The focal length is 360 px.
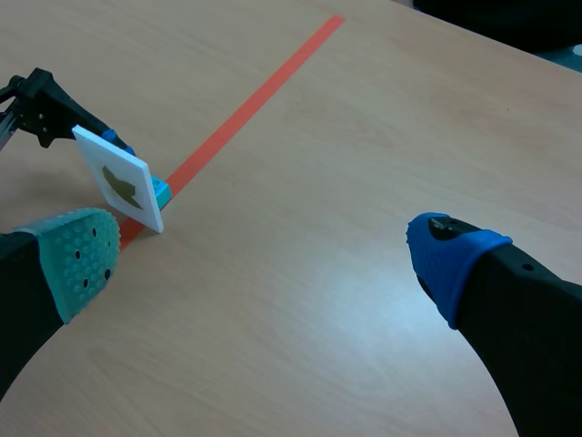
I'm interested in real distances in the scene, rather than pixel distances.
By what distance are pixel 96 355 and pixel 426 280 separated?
0.884ft

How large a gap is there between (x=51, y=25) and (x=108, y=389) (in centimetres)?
47.2

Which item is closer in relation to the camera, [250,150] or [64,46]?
[250,150]

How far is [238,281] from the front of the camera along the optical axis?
1.021ft

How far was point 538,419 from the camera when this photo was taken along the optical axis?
0.07 metres

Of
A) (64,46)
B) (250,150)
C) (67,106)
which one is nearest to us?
(67,106)

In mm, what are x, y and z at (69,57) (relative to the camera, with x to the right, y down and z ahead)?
(-283, -198, 438)

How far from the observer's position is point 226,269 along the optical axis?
1.037ft

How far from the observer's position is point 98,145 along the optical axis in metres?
0.26

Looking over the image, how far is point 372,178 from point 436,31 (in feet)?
1.05

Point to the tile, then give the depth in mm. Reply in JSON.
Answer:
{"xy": [118, 179], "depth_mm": 285}

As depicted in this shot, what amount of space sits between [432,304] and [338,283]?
0.09 metres

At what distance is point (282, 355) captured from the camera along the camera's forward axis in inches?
11.15

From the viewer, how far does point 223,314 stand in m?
0.29

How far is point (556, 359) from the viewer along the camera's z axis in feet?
0.20

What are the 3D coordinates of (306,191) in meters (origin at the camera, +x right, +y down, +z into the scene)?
(0.010, -0.026, 0.367)

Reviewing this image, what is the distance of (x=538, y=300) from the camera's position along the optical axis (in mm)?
65

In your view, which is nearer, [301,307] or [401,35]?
[301,307]
